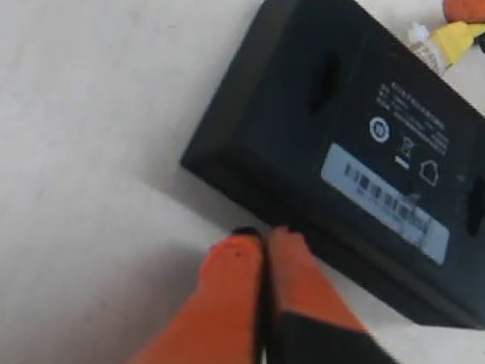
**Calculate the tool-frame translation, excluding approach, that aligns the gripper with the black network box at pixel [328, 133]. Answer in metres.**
0.013 metres to the right; 0.024 metres up

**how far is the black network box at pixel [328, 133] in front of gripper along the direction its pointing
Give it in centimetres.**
1.5 centimetres

